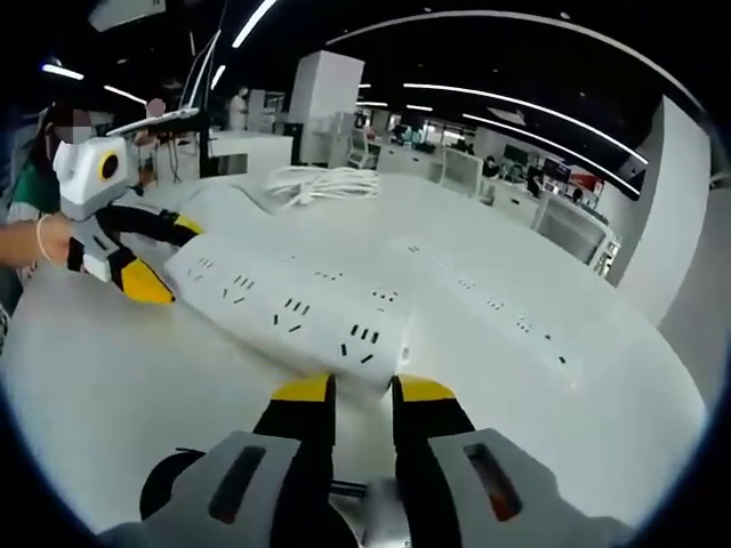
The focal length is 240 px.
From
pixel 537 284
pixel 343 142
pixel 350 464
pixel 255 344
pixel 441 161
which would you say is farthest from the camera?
pixel 343 142

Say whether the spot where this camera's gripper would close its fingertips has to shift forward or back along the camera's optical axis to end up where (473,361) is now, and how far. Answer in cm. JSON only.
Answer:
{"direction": "forward", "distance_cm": 4.6}

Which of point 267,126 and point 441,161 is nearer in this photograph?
point 441,161

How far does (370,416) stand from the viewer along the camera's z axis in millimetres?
130

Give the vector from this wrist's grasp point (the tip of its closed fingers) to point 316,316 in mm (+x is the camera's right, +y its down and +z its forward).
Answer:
(-41, -28, 20)

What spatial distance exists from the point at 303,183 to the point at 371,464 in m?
0.391

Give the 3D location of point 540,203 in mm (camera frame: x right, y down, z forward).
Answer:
(939, -373, 990)

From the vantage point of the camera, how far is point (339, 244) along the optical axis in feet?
0.941

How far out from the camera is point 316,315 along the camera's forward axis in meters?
0.149

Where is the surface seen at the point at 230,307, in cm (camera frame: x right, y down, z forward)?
(-9.6, 2.4, 15.3)

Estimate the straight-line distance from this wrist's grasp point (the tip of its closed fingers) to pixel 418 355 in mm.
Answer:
52

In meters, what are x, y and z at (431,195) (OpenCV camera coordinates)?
(0.188, -0.218, 0.632)

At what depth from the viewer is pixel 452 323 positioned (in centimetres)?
20.8

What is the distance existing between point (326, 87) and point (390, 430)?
4.873m

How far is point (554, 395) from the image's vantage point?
0.471 ft

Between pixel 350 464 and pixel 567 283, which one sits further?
pixel 567 283

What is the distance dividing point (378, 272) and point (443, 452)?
206 mm

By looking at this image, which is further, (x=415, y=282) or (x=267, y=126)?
(x=267, y=126)

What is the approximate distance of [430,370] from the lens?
0.527 ft

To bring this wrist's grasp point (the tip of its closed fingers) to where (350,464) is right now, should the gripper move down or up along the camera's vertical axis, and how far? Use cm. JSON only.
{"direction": "down", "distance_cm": 4.9}

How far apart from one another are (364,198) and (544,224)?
3.593ft

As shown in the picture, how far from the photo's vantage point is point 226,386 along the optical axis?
0.123 m

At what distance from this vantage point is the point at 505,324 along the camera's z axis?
0.712ft

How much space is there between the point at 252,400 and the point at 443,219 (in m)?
0.447

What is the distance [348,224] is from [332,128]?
400.2 centimetres

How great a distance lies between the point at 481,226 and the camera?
1.602 feet

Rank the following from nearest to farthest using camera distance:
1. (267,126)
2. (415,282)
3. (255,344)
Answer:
(255,344) → (415,282) → (267,126)
